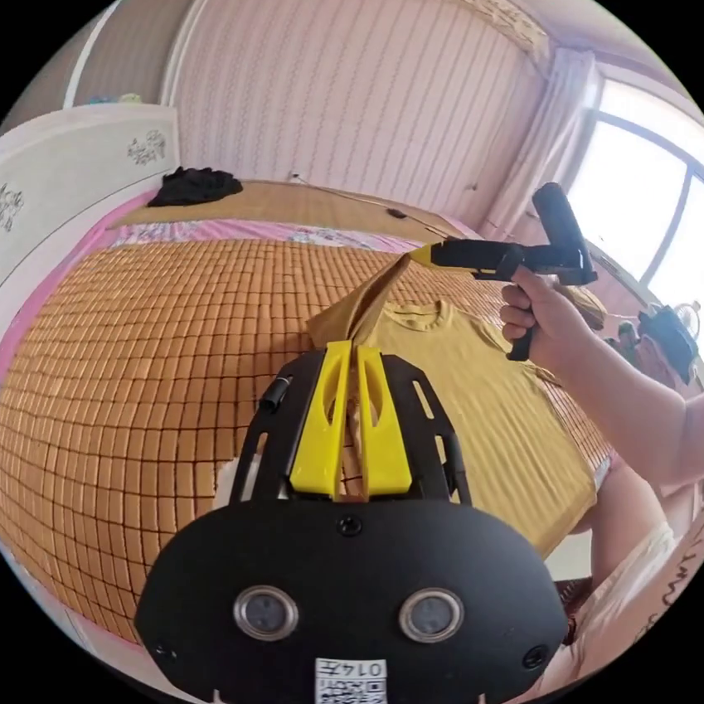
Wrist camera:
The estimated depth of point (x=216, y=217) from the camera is 72.3 centimetres.
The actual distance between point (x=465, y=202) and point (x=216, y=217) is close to 203.0 centimetres.
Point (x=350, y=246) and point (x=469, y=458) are 72.0 centimetres apart.
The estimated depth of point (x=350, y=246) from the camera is 76.1 centimetres.
